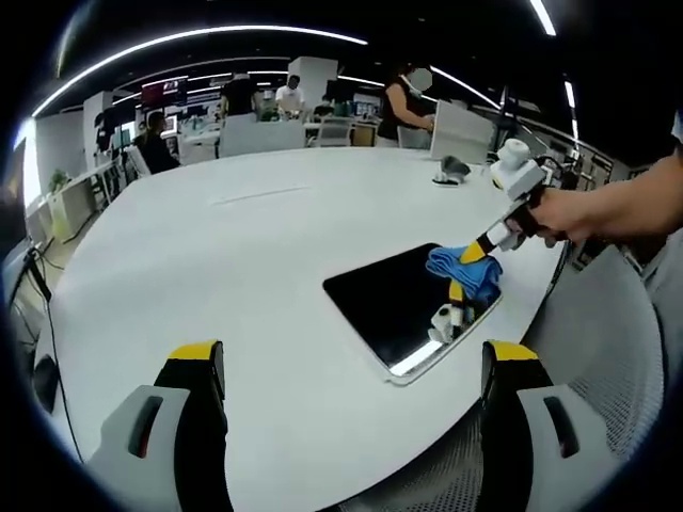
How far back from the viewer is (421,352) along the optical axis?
21.8 centimetres

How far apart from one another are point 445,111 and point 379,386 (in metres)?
1.35

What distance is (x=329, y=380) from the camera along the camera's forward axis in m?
0.19

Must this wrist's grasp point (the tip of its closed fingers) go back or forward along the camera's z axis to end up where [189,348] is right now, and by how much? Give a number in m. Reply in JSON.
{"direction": "back", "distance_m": 0.040}

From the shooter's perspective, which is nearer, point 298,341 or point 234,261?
point 298,341

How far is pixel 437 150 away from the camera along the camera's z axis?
3.774 ft

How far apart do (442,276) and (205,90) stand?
5818mm

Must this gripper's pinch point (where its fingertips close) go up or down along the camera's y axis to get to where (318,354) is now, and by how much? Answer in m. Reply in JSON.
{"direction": "down", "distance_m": 0.053}

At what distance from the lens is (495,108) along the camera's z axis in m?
3.81

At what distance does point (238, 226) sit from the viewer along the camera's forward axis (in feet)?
1.38

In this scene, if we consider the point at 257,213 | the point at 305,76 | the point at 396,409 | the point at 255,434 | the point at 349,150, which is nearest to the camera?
the point at 255,434

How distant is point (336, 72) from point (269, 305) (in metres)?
5.61

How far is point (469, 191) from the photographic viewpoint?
76.5 cm

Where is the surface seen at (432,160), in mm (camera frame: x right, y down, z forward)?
(485, -549, 1188)

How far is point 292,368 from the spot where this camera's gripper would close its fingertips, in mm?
111

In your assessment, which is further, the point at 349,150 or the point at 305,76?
the point at 305,76

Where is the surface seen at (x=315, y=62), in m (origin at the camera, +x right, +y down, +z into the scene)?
(-0.772, -4.265, 3.649)

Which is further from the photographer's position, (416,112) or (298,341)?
(416,112)

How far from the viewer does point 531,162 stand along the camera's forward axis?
0.21m

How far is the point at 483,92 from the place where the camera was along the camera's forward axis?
364.1 cm

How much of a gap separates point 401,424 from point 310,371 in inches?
3.99

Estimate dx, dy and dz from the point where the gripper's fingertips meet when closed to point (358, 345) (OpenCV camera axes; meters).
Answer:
(0.011, 0.046, 0.103)

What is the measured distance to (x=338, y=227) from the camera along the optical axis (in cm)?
43.5

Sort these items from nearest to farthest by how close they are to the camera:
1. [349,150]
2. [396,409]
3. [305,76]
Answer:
1. [396,409]
2. [349,150]
3. [305,76]

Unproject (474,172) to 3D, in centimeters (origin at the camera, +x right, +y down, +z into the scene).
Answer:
(73.7, -48.5, 113.5)

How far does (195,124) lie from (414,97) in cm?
484.9

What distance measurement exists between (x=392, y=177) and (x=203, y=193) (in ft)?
2.11
